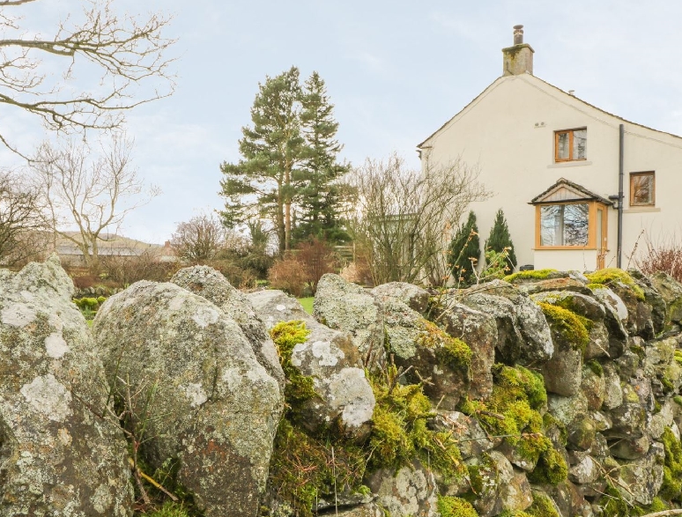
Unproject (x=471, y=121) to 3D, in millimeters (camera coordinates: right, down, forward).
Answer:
(5208, -5439, 18412)

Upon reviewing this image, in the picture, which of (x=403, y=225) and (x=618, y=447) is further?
(x=403, y=225)

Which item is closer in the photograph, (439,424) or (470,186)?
(439,424)

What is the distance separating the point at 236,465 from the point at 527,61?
19.8 meters

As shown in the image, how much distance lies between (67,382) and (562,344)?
136 inches

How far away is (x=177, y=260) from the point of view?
53.4ft

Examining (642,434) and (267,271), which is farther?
(267,271)

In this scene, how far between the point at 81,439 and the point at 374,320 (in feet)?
5.20

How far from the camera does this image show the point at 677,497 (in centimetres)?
470

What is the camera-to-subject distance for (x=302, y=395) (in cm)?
204

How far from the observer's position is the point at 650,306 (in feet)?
18.9

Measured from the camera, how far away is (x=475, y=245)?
1885 centimetres

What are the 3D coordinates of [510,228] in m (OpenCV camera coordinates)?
(6.83, -1.21, 18.61)

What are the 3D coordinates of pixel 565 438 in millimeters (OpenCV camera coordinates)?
(1716, 1375, 3538)

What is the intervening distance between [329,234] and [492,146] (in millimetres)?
12399

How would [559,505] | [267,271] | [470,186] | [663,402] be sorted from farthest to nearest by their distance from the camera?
1. [267,271]
2. [470,186]
3. [663,402]
4. [559,505]

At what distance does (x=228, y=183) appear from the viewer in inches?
1117

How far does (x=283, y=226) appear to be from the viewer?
2879cm

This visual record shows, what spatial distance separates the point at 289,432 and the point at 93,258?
17152mm

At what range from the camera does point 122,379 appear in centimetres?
176

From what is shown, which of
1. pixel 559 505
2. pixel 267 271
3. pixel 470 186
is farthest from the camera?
pixel 267 271

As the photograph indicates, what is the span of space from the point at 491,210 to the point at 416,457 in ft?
58.6

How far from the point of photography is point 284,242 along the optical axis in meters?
28.4
